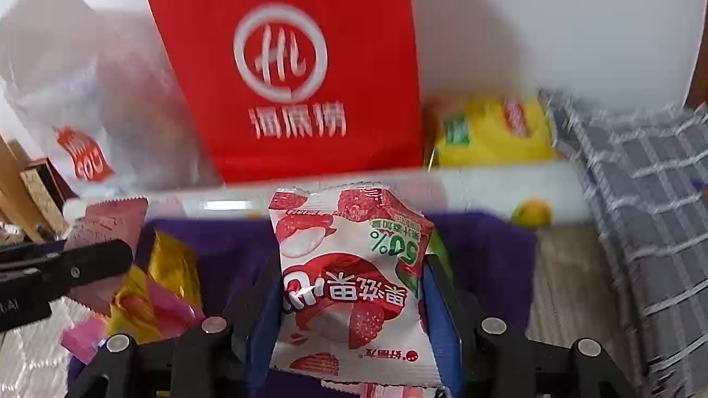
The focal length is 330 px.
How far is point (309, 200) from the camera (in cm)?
12.0
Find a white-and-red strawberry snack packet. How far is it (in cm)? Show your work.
Location: (351, 247)
Edges: (284, 286), (421, 285)
Size in the image = √((421 - 284)² + (286 - 285)²) = 137 px
True size ≈ 4.5 cm
Distance = focal length · true size / size in the image = 330 · 4.5 / 137 = 10.8 cm
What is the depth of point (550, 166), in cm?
26.9
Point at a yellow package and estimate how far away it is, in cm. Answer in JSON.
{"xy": [477, 130], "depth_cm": 32.0}
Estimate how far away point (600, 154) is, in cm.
21.8
